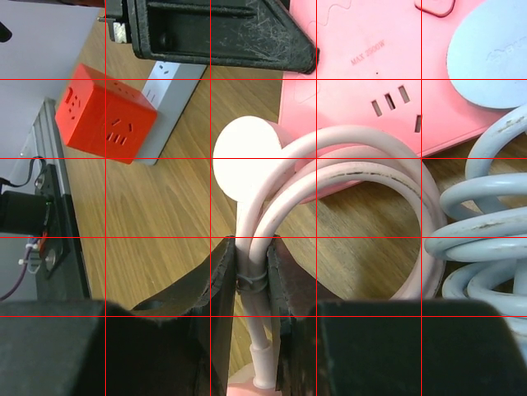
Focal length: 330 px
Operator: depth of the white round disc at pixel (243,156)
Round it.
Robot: 14 centimetres
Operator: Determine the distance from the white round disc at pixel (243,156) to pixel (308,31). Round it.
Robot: 7 centimetres
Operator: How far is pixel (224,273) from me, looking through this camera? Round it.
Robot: 10 centimetres
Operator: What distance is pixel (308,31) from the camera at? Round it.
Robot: 16 centimetres
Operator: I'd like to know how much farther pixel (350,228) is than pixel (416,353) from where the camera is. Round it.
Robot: 16 centimetres
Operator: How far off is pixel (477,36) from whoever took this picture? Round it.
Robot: 12 centimetres
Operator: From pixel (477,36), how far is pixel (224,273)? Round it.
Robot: 12 centimetres
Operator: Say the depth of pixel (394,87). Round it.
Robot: 15 centimetres
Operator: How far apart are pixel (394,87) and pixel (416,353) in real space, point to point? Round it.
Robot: 14 centimetres
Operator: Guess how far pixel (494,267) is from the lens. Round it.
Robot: 14 centimetres
